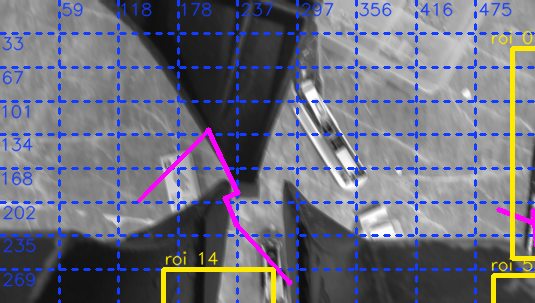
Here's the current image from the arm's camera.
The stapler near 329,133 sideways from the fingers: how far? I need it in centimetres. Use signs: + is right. +6.4
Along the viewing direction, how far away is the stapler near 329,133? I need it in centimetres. 25.4
